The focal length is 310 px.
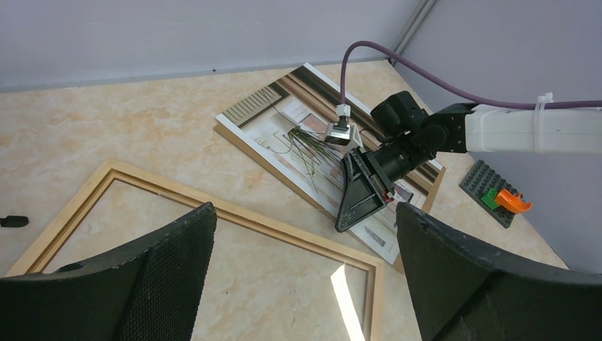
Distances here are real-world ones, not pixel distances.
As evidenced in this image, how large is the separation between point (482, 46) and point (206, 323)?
2.641 ft

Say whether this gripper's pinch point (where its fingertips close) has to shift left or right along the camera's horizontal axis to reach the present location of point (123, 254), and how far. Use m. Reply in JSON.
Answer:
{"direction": "left", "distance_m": 0.051}

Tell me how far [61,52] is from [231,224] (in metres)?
0.376

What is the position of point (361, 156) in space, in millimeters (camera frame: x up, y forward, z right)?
(21, 472, 86)

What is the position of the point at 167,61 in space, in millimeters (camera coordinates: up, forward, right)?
(205, 572, -261)

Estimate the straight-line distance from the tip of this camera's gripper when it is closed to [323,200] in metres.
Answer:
0.376

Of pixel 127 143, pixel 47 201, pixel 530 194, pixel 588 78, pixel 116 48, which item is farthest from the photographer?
pixel 530 194

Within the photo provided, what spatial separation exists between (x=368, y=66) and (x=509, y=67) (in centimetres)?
33.0

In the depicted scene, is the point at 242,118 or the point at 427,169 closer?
the point at 242,118

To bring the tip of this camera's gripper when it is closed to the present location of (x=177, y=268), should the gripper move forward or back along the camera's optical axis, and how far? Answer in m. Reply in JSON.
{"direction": "back", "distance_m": 0.047}

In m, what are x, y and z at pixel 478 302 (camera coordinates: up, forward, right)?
(-0.034, 0.079, 0.045)

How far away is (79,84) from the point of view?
508mm

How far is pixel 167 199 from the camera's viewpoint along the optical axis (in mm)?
436

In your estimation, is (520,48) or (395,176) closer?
(395,176)

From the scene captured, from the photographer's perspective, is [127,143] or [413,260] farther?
[127,143]

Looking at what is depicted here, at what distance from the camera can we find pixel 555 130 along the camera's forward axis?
0.340 m

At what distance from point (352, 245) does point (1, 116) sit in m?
0.544

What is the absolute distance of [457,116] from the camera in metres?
0.408

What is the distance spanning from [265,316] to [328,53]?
63.0 cm

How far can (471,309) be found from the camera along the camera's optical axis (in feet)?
0.271

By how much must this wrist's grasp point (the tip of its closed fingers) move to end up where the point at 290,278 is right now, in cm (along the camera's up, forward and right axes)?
(-13.3, 28.5, -2.2)

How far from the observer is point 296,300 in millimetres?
419

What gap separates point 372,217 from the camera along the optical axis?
0.538 meters

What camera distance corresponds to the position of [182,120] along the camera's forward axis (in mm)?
525

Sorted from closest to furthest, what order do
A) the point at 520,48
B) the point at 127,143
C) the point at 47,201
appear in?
the point at 47,201, the point at 127,143, the point at 520,48

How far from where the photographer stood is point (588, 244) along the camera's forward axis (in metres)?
0.651

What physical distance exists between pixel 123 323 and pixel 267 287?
1.199ft
